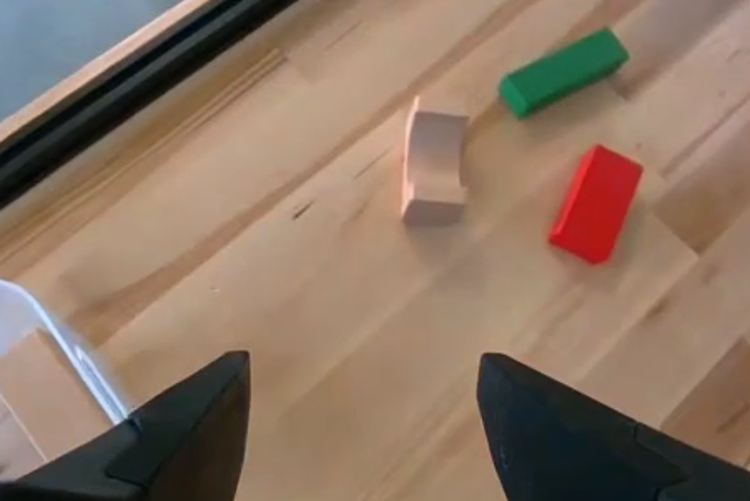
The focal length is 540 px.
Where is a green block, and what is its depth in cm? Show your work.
Pixel: (592, 57)
Edge pixels: (505, 100), (620, 43)
Size in the image = √((620 − 505)² + (100 − 43)²) = 128 px
True size ≈ 8.0 cm
Depth = focal length × true size ÷ size in the image = 540 × 8.0 ÷ 128 = 33.8 cm
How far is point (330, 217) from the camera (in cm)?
30.1
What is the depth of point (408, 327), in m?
0.29
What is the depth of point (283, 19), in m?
0.33
